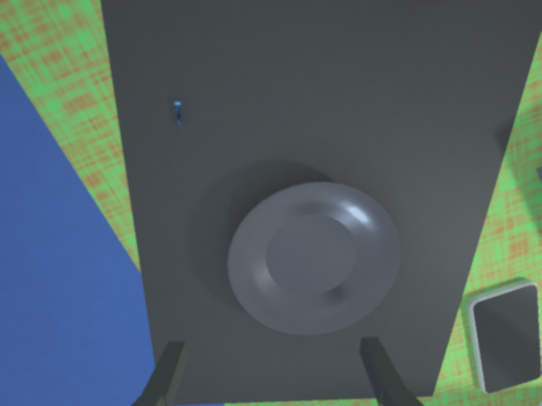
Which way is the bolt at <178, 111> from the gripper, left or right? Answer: left
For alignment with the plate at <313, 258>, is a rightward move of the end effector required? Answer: Yes.
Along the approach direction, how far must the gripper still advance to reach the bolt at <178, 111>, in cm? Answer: Estimated 13.6 centimetres.
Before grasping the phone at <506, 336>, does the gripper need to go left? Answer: No.
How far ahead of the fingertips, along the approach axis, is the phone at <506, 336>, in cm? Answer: Something like 13.4 centimetres.
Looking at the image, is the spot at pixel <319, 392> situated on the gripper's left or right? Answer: Confirmed: right.
